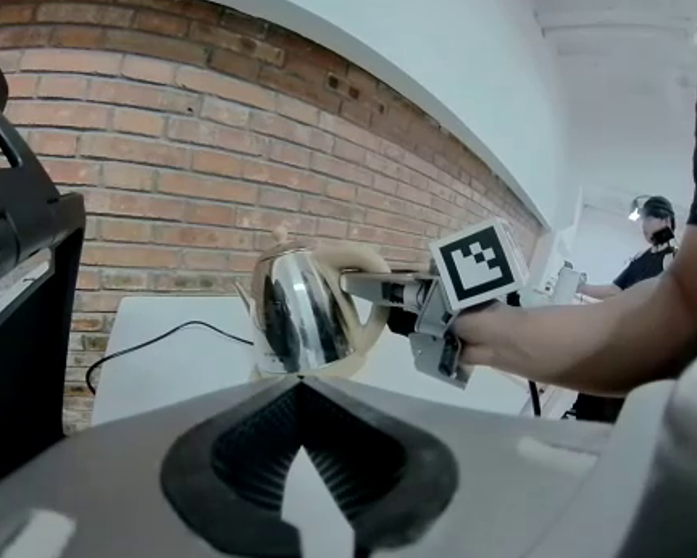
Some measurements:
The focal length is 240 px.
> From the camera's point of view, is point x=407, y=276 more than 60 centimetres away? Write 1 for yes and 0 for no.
0
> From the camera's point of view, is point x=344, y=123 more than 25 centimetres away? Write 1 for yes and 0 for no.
1
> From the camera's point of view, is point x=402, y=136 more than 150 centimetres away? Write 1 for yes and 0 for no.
0
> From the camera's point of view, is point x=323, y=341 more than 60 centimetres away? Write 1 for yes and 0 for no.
0
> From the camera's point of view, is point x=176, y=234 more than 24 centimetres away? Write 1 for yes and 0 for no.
1
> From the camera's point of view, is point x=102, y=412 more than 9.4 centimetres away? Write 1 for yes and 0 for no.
1
